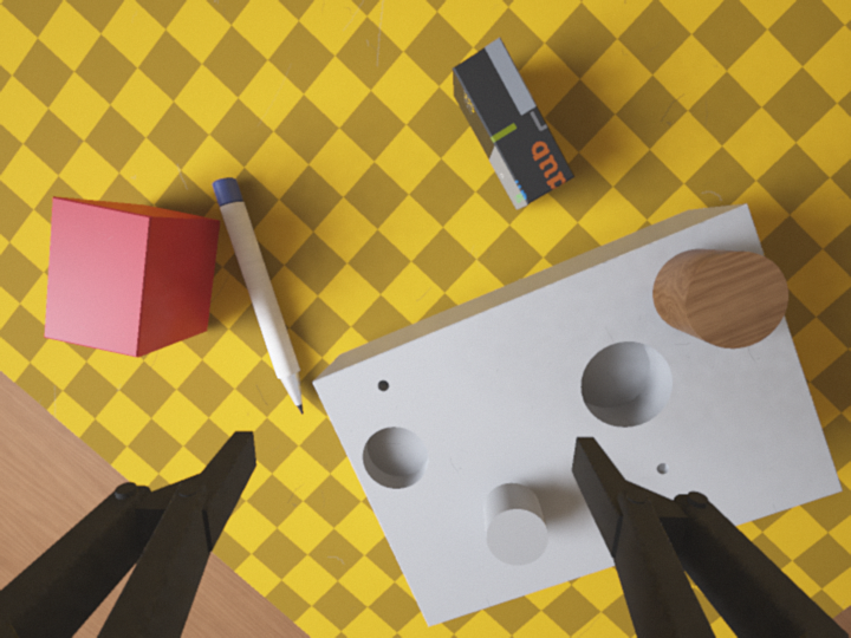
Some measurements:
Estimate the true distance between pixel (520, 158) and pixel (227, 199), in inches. 6.0
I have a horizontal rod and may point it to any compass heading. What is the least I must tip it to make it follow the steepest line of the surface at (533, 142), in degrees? 0
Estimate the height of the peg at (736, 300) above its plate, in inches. 1.3
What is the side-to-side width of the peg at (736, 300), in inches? 1.4
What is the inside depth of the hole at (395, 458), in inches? 0.5
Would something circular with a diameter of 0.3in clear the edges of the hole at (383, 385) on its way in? no
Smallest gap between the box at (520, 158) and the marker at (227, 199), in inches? 4.9
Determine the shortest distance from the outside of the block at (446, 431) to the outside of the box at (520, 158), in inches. 1.4
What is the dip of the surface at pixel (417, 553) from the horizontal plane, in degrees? 0
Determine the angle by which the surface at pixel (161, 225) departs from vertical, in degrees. 0
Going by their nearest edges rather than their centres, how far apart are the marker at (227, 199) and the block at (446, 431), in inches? 0.9
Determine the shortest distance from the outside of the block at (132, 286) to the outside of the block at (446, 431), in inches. 3.1
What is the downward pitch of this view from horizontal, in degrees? 80
